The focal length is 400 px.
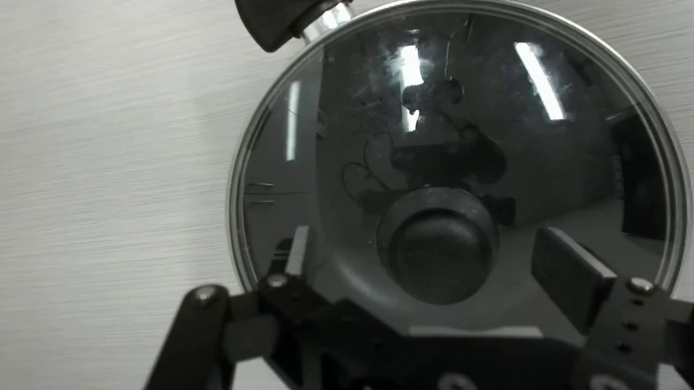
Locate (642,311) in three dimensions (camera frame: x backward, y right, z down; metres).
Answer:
(-0.099, 0.073, 0.029)

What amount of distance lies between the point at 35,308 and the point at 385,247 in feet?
1.54

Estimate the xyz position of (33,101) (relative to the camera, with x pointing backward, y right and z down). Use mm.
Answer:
(-392, -310, -94)

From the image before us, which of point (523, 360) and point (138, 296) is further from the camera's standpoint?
point (138, 296)

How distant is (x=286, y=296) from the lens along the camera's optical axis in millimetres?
110

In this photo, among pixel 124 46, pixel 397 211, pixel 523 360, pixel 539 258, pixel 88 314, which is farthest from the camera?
pixel 88 314

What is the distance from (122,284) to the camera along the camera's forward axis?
0.42m

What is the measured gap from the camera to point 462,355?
9.0 centimetres

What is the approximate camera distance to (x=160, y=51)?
13.88 inches

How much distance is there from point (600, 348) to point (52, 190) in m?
0.49

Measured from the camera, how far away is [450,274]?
18.3cm

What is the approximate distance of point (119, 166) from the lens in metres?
0.39

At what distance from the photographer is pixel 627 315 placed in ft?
0.32

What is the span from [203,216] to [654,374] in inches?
14.27

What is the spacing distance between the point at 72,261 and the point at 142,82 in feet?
0.70

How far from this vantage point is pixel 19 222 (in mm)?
431

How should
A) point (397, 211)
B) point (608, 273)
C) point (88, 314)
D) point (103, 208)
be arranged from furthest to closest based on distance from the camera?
point (88, 314) → point (103, 208) → point (397, 211) → point (608, 273)

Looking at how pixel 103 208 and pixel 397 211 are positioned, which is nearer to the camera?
pixel 397 211

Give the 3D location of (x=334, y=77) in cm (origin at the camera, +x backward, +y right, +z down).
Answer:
(-21.7, -0.8, -6.5)

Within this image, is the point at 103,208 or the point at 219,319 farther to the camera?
the point at 103,208

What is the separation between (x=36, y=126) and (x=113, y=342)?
24.1 cm

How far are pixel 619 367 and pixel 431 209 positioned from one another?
11.1 centimetres

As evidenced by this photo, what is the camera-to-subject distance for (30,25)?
1.230 ft
